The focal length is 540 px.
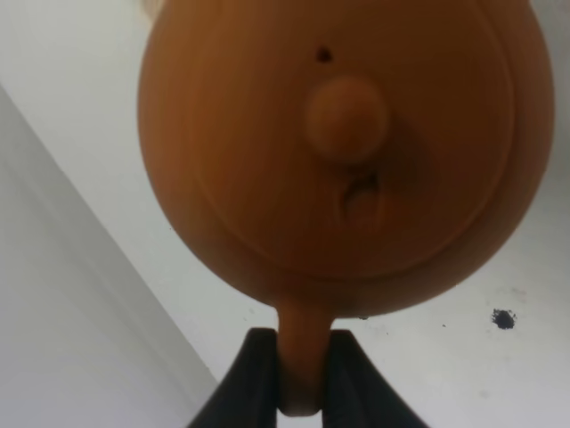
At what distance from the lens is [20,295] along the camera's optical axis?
1.390 feet

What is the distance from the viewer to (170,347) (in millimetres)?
475

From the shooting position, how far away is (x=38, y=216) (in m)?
0.440

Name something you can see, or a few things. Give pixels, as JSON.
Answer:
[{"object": "knobbed lid", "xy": [347, 119]}, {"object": "brown teapot", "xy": [338, 152]}]

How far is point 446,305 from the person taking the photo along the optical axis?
22.8 cm

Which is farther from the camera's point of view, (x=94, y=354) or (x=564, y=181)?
(x=94, y=354)

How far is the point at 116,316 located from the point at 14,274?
0.086m

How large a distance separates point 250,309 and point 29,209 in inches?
8.26

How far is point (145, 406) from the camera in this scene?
458mm

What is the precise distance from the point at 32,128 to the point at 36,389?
0.672 ft

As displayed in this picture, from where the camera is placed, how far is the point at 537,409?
225 millimetres

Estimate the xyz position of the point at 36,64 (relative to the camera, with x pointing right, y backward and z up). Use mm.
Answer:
(-168, -373, 99)

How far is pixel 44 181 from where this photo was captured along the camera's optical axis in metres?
0.445

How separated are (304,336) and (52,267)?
1.286 feet

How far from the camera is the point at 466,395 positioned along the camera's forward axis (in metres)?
0.252

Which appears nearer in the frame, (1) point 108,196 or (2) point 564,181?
(2) point 564,181

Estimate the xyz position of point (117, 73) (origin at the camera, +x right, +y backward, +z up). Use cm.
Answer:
(-9.4, -30.8, 7.7)

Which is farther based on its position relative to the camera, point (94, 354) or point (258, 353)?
point (94, 354)
